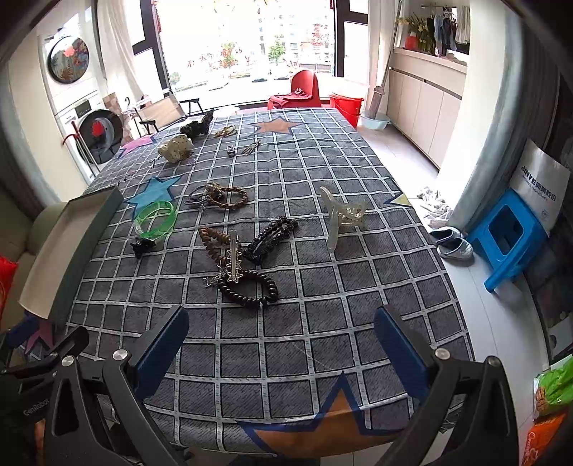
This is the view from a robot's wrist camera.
(1) How far does the spot at pixel x=282, y=85 lie from the point of view of this shot?
a) 178 centimeters
b) 91 centimeters
Solution: a)
(2) Tell me which of the spot at pixel x=458, y=188 and the silver star pin located at x=233, y=259 is more distant from the lens.
a) the spot at pixel x=458, y=188
b) the silver star pin located at x=233, y=259
Solution: a)
(3) How far does the camera sit from the black hair clip located at x=272, y=237?
a) 26 centimeters
b) 18 centimeters
Solution: a)
(4) Can you tell me which is farther away, the spot at pixel x=368, y=384 or the spot at pixel x=244, y=67?
a) the spot at pixel x=244, y=67
b) the spot at pixel x=368, y=384
Solution: a)
(5) What distance separates the spot at pixel x=336, y=403 from the camera?
a) 10 centimeters
b) 15 centimeters
c) 23 centimeters
Solution: b)
